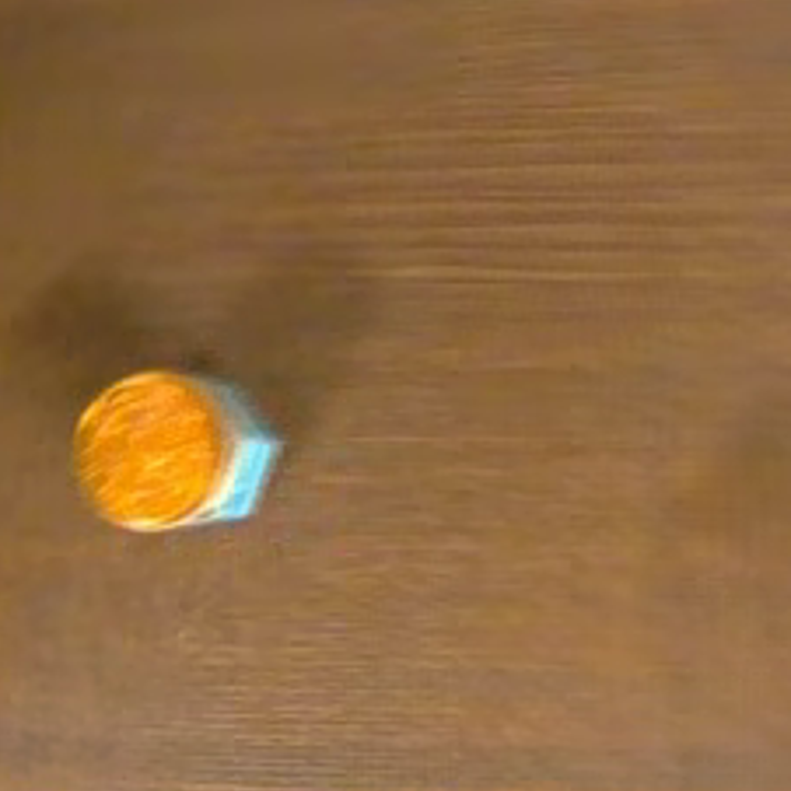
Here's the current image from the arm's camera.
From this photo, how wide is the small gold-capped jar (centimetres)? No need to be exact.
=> 4
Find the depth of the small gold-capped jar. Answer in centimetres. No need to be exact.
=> 30
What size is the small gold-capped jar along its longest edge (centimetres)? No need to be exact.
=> 6
